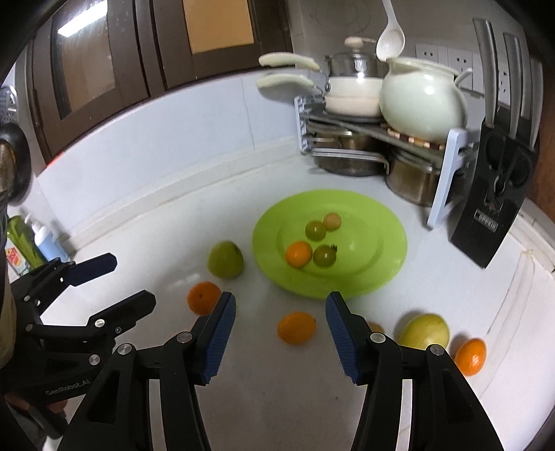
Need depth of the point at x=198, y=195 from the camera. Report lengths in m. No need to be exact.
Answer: 0.47 m.
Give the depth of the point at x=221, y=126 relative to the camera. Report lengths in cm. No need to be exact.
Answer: 44 cm.
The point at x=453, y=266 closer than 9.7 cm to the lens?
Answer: Nope.
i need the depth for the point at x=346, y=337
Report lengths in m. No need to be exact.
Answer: 0.08 m.
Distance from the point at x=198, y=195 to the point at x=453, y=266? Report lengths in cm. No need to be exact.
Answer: 52 cm.
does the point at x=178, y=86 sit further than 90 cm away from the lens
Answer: Nope.
